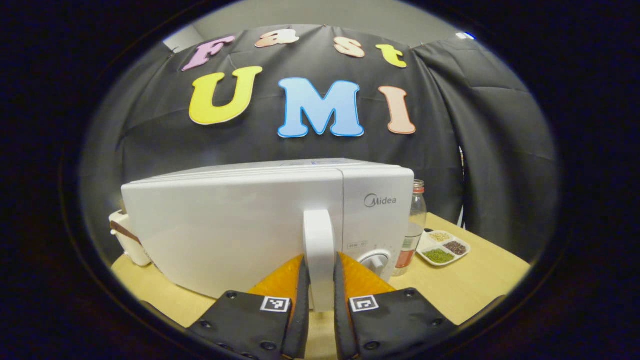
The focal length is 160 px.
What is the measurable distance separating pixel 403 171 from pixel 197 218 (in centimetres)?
22.2

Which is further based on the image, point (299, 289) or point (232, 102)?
point (232, 102)

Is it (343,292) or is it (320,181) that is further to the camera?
(320,181)

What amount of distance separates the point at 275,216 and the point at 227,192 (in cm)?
5.0

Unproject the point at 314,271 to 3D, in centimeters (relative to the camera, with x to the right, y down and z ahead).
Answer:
(-0.4, 8.4, 11.2)

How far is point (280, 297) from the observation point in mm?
71

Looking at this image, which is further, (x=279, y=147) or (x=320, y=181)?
(x=279, y=147)

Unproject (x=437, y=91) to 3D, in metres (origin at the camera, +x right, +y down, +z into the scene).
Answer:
(0.785, -0.680, 0.663)

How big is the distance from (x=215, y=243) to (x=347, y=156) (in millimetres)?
639

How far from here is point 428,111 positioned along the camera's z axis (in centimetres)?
69.7

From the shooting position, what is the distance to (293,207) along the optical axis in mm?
137

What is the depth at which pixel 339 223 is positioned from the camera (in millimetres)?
145

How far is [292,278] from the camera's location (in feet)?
0.318

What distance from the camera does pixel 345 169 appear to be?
0.146 meters

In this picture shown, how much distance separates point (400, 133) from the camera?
0.703 metres

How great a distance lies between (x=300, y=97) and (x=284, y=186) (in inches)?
24.96

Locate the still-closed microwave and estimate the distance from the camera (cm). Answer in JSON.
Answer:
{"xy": [225, 225], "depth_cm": 13.1}

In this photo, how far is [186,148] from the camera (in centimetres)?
49.2
